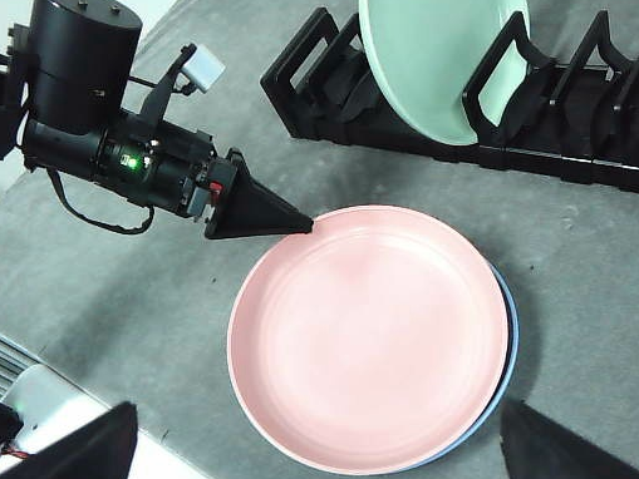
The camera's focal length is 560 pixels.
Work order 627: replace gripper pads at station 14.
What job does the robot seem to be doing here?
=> Putting plates in a rack
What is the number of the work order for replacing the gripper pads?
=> The work order number is 627.
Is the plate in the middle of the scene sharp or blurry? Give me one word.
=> Sharp
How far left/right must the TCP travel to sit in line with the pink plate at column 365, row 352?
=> Right by 0.036 m.
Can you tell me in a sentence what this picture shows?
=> A black robot arm reaches toward a pink plate stacked on a blue one on a grey surface, with a pale green plate standing in a black rack behind.
